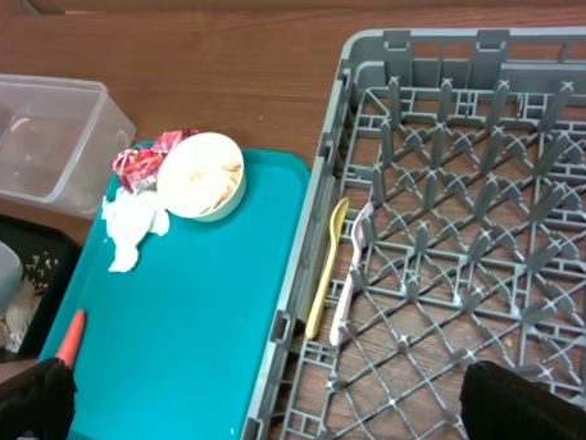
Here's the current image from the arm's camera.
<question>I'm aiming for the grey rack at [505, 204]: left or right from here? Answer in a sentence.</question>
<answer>The answer is right.</answer>
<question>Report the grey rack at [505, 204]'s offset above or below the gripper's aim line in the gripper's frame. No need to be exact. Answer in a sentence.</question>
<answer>You'd move 9 cm down.</answer>
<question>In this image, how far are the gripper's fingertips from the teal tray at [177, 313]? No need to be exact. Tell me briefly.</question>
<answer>About 44 cm from the teal tray.</answer>
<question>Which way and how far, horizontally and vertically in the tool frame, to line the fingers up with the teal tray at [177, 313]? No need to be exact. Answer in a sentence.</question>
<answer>Move 11 cm left and 24 cm down.</answer>
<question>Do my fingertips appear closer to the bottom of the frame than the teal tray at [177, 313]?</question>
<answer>Yes.</answer>
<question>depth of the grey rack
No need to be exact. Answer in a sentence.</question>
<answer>The camera is 44 cm from the grey rack.</answer>
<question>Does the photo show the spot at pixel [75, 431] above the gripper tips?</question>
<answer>No.</answer>
